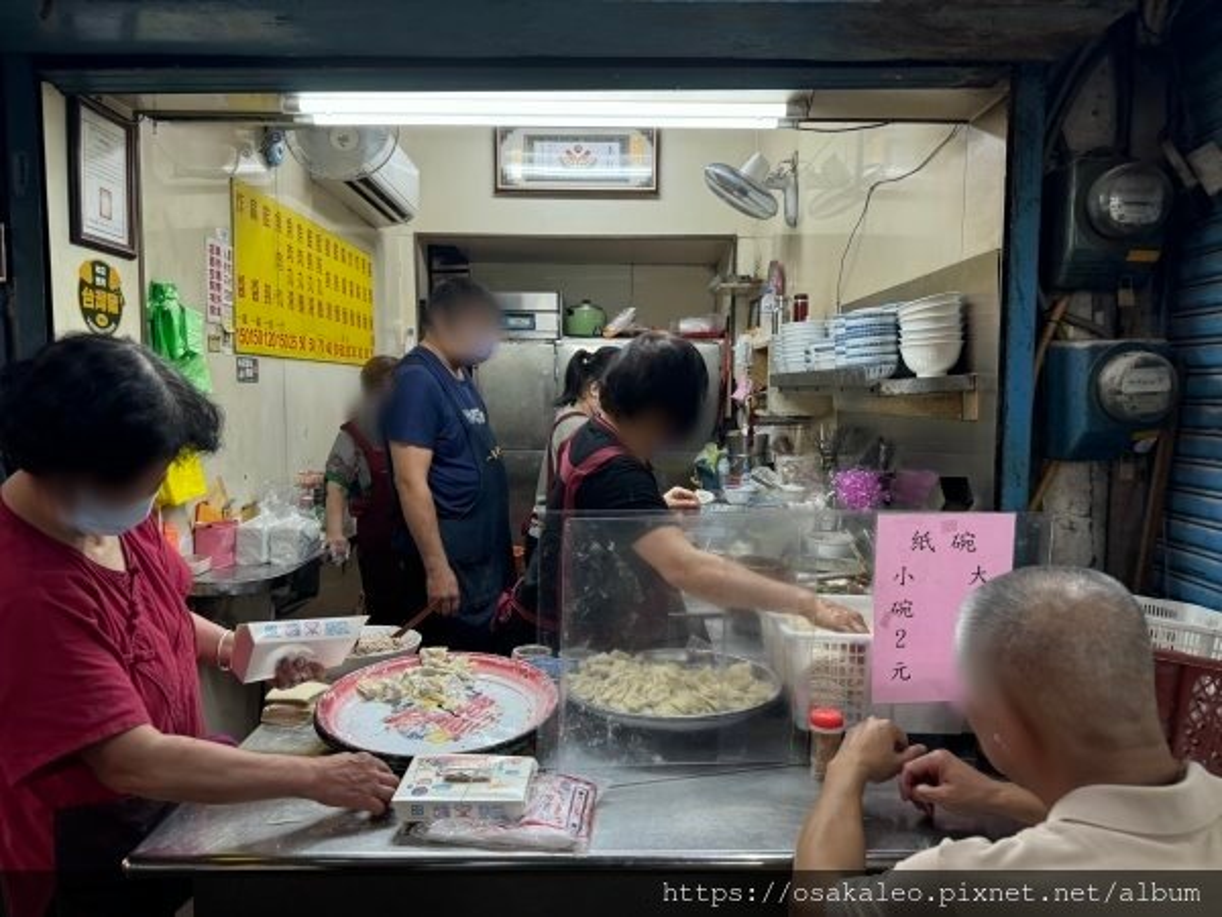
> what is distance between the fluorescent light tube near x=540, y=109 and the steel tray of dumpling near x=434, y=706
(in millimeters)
1360
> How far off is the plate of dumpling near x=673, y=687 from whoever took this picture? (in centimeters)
198.2
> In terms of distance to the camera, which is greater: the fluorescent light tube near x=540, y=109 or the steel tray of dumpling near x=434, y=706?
fluorescent light tube
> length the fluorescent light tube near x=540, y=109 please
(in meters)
1.151
